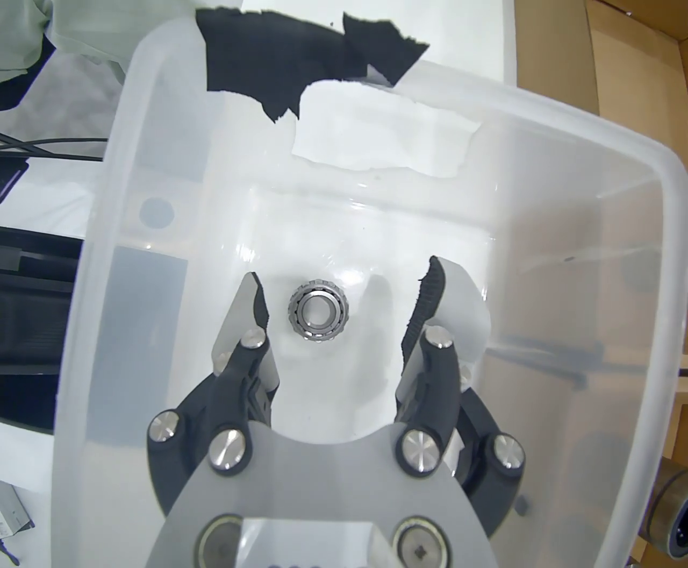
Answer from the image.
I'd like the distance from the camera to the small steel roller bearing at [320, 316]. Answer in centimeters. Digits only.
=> 16.0
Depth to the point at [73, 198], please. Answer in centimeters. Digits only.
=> 36.9
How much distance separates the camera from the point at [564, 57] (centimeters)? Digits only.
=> 13.4
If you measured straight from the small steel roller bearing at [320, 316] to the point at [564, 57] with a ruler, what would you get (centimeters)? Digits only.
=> 21.3
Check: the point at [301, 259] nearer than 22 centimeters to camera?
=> Yes.
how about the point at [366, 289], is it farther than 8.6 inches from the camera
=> No.
